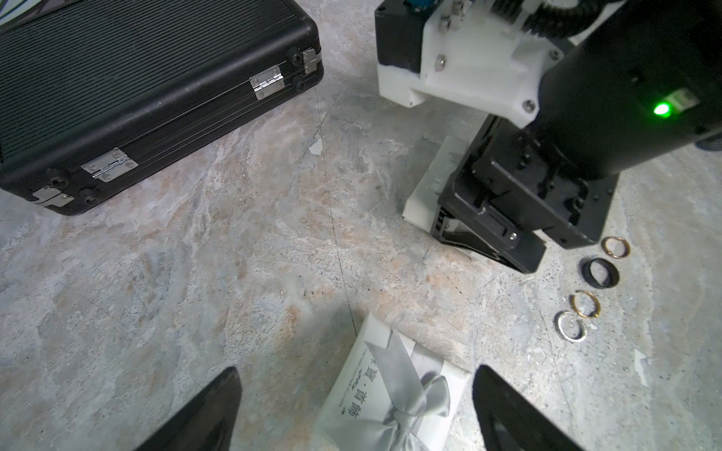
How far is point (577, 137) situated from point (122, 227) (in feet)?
1.168

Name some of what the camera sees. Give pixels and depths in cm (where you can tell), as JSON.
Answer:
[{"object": "black ring", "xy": [601, 273]}, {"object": "grey bow", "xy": [407, 389], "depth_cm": 14.9}]

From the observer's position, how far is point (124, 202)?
25.8 centimetres

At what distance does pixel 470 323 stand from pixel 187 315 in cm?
23.4

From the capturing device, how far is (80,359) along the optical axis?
0.208m

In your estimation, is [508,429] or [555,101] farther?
[555,101]

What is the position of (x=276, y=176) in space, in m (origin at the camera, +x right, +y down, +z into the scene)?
(-0.082, -0.051, 0.259)

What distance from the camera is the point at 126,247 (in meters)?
0.241

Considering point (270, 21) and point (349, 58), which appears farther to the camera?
point (349, 58)

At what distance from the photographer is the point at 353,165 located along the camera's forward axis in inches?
10.19

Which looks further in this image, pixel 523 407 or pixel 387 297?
pixel 387 297

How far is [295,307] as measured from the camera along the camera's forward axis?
0.693 feet

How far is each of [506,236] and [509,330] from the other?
0.334ft

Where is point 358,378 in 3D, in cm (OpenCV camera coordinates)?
(0.1, 8.5, 15.5)

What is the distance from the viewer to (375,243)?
228 millimetres

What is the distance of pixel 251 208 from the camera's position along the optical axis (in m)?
0.247

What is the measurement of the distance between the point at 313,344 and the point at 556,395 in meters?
0.180

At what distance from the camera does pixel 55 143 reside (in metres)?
0.208
